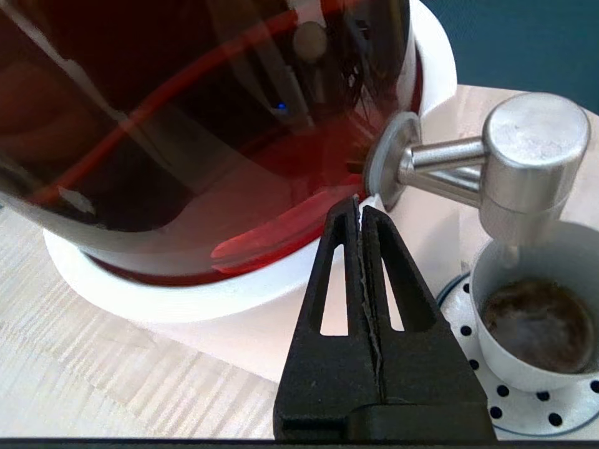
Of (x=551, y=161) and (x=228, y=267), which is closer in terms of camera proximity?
(x=551, y=161)

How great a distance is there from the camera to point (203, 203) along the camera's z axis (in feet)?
0.404

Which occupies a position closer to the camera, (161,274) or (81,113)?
(81,113)

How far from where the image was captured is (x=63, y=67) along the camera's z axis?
0.088 m

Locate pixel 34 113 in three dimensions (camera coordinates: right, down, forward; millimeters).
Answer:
(-59, -25, 94)

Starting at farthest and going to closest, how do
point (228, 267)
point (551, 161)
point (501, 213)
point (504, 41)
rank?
point (504, 41) > point (228, 267) > point (501, 213) > point (551, 161)

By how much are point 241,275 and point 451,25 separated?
105.8 cm

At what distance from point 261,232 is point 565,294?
19.7cm

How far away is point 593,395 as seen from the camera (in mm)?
247

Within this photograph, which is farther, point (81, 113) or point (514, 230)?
point (514, 230)

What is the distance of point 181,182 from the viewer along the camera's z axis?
0.115m

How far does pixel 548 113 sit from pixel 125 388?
43.7cm

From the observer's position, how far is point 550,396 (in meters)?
0.254

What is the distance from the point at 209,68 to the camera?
9.4 cm

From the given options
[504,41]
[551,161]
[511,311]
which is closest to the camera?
[551,161]

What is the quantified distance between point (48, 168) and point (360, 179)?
3.57 inches

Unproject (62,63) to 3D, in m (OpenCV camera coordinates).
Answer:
(-0.049, -0.033, 0.087)

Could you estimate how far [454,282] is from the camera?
30.9 centimetres

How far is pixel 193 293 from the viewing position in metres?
0.146

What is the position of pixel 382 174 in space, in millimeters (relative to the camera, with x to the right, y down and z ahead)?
(28, -17, 135)

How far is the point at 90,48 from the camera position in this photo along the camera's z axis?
0.283ft

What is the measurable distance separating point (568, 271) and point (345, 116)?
0.178 metres

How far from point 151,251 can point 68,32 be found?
0.071m
